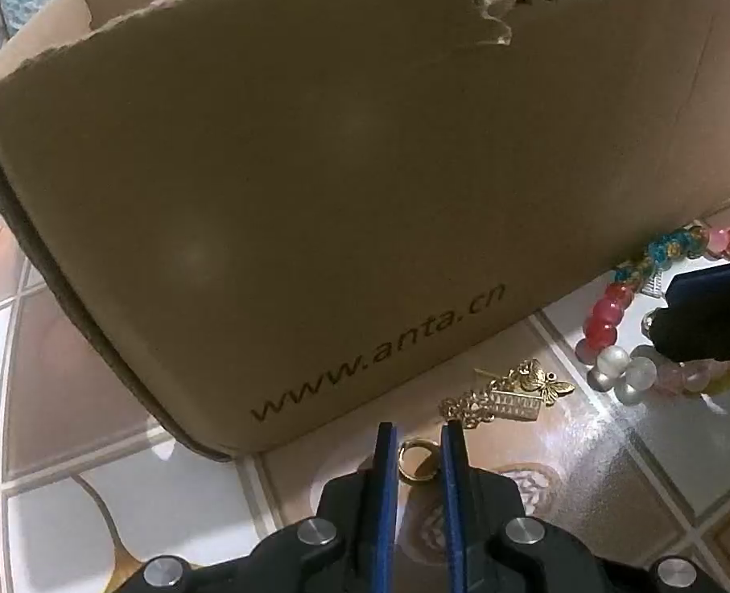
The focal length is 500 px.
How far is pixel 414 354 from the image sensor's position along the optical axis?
128mm

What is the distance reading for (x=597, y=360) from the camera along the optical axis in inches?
5.16

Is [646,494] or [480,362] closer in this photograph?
[646,494]

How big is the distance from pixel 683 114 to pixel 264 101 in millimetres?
114

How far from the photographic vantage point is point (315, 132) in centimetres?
7.0

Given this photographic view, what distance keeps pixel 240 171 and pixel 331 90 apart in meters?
0.018

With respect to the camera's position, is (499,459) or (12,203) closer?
(12,203)

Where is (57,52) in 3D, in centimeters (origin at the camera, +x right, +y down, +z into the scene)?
(-3.7, -2.9, 4.5)

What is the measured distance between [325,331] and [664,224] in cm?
12.8

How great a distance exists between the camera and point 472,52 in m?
0.071

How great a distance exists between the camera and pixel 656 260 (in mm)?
147

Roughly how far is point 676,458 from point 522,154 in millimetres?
91

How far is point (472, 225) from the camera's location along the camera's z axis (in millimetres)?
102

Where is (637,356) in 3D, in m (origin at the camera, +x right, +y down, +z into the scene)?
(0.081, 0.017, 0.131)

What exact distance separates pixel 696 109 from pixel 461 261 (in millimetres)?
87

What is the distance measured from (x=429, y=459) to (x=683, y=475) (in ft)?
0.231

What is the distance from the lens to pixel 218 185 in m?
0.069

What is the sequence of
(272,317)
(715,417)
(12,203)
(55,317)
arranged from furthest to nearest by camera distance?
(55,317) → (715,417) → (272,317) → (12,203)

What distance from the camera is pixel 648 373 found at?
0.124 m

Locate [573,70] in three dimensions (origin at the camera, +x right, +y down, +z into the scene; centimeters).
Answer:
(3.9, -4.4, 8.2)

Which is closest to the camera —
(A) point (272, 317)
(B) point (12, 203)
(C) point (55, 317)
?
(B) point (12, 203)

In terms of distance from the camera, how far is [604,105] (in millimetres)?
93

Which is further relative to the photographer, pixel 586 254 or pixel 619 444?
pixel 586 254
